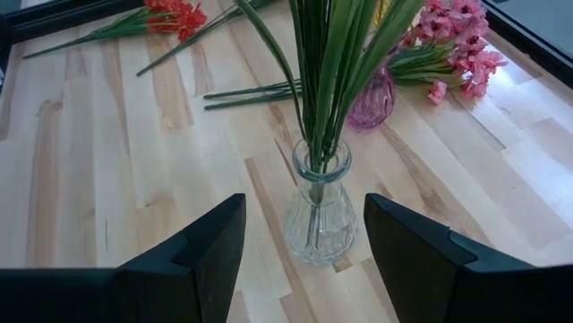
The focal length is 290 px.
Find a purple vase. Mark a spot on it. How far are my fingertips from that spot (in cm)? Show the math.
Where the fingertips would meet: pixel (313, 208), depth ~ 10.9 cm
Purple vase: pixel (372, 106), depth ~ 32.7 cm
Forward = object depth - fingertip depth = 32.7 - 10.9 = 21.8 cm
Right of the fingertips ~ 8.8 cm
Down from the fingertips ~ -7.8 cm
Total distance = sqrt(forward**2 + right**2 + down**2) = sqrt(21.8**2 + 8.8**2 + (-7.8)**2) = 24.8 cm
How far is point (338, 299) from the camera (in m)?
0.261
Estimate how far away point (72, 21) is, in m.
0.542
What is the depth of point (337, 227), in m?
0.234
